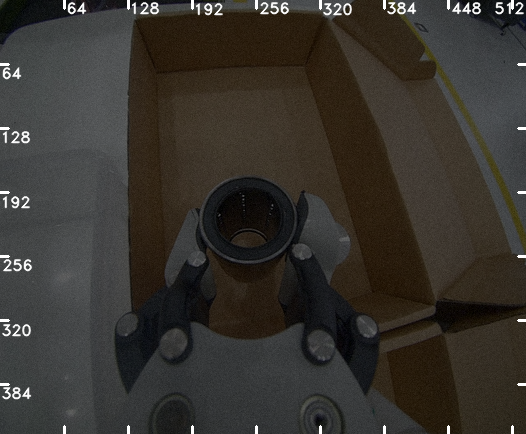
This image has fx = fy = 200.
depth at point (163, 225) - 19.5 cm
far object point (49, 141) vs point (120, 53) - point (120, 53)
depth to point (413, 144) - 21.7 cm
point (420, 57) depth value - 28.2 cm
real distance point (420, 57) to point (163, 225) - 44.3 cm
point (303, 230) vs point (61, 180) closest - point (303, 230)
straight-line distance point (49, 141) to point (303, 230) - 30.5 cm
